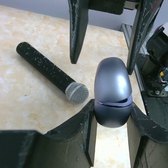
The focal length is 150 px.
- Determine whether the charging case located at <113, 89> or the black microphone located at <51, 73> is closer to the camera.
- The charging case.
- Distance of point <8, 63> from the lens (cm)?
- 43.4 centimeters.
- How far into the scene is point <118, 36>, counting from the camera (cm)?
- 62.6 centimeters.
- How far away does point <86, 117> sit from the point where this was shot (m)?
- 0.098 meters.
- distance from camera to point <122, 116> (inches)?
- 4.2 inches.
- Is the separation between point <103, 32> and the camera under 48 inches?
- Yes.
